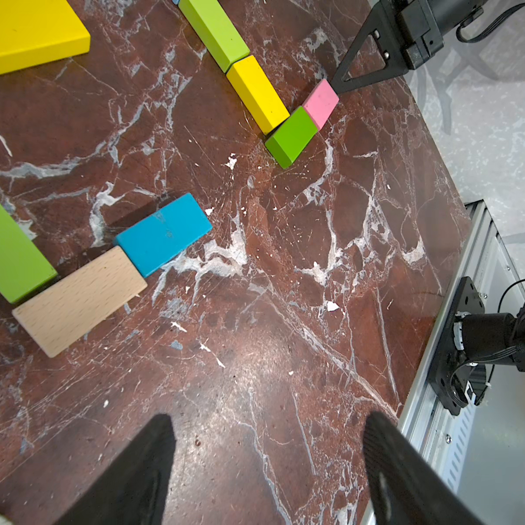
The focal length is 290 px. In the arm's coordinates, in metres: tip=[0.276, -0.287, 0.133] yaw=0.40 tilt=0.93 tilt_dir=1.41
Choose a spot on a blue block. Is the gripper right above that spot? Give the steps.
Blue block: pixel (164, 234)
Where the gripper would land: (161, 389)
Offset right in the image ~ -0.012 m
Offset up in the image ~ 0.092 m
Image right, in the arm's axes = (cos(yaw), sin(yaw)) = (cos(0.40), sin(0.40)) = (0.921, 0.389)
Image up, in the arm's axes = (-sin(yaw), cos(yaw)) = (-0.389, 0.921)
Move = offset right * image right + offset up * image up = -0.012 * (0.921, 0.389) + 0.092 * (-0.389, 0.921) = (-0.047, 0.080) m
New position = tip + move = (0.276, -0.287) + (-0.047, 0.080) = (0.229, -0.207) m
Distance to move = sqrt((-0.047)**2 + 0.080**2) = 0.093 m
Lined up (within 0.02 m)? 0.093 >= 0.02, so no
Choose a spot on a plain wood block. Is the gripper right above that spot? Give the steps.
Plain wood block: pixel (76, 303)
Where the gripper would land: (161, 389)
Offset right in the image ~ -0.054 m
Offset up in the image ~ 0.047 m
Image right, in the arm's axes = (cos(yaw), sin(yaw)) = (cos(0.40), sin(0.40)) = (0.921, 0.389)
Image up, in the arm's axes = (-sin(yaw), cos(yaw)) = (-0.389, 0.921)
Move = offset right * image right + offset up * image up = -0.054 * (0.921, 0.389) + 0.047 * (-0.389, 0.921) = (-0.068, 0.022) m
New position = tip + move = (0.276, -0.287) + (-0.068, 0.022) = (0.208, -0.265) m
Distance to move = sqrt((-0.068)**2 + 0.022**2) = 0.071 m
Lined up (within 0.02 m)? 0.071 >= 0.02, so no
